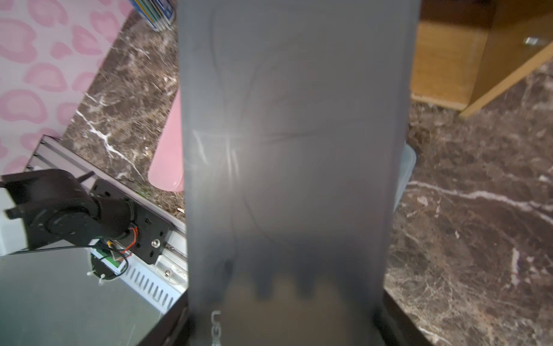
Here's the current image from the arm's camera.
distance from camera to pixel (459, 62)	27.8 centimetres.
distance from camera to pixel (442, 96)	27.6 centimetres.
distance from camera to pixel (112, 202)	33.0 centimetres.
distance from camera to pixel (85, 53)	48.2 centimetres.
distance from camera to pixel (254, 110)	6.3 centimetres.
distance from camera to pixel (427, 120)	29.4 centimetres.
